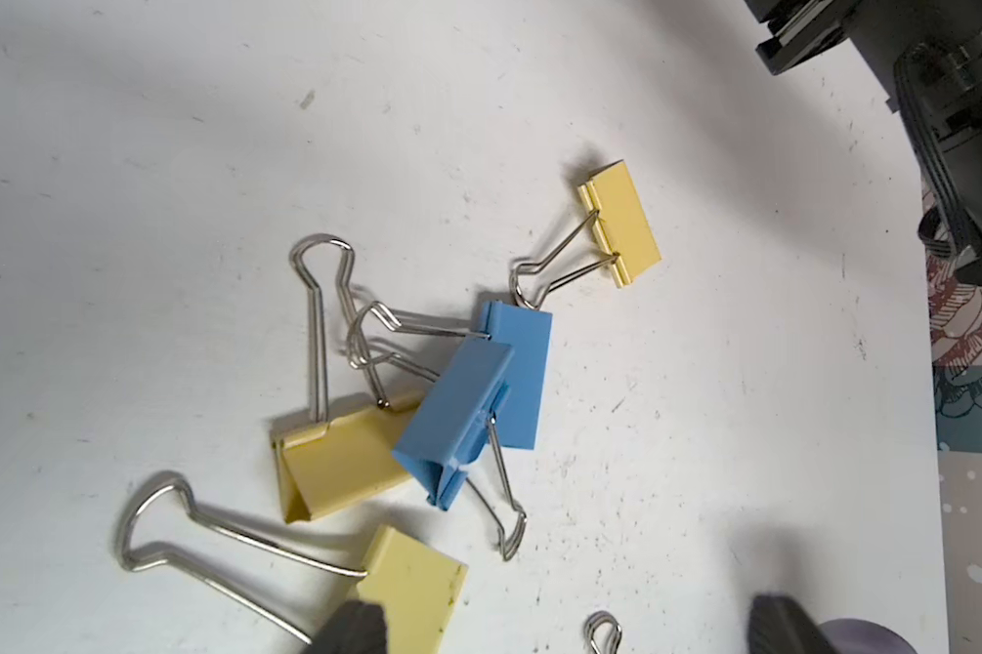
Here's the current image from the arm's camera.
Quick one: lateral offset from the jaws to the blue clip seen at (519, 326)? Left by 20 mm
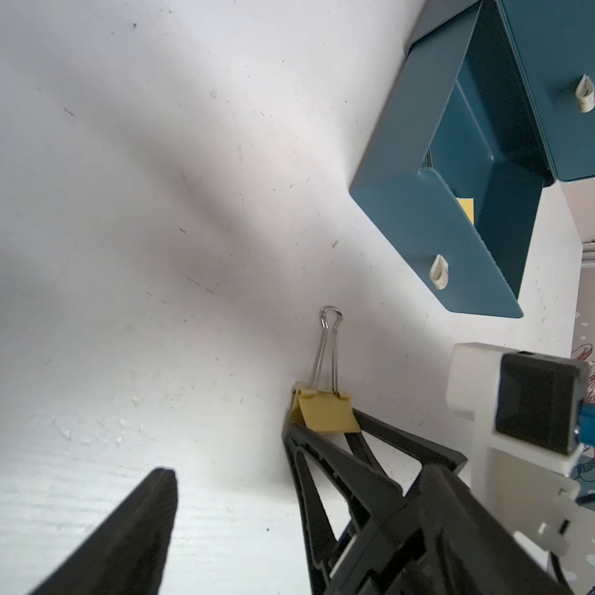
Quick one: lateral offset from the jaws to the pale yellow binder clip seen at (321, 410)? Right by 14 mm
